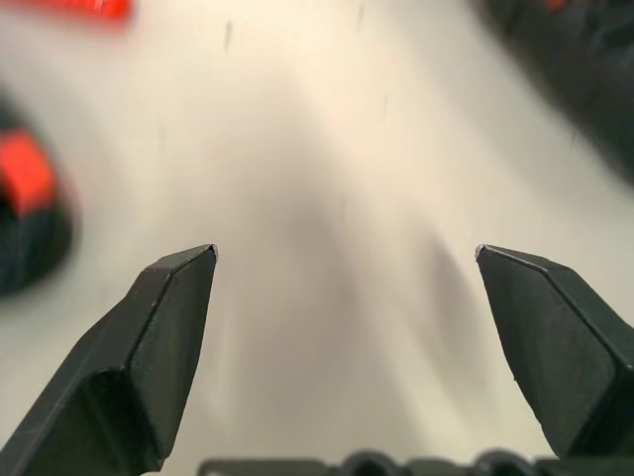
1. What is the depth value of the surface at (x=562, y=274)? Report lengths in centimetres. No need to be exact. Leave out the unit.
7
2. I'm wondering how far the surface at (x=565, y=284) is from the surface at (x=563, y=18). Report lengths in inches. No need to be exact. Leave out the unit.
5
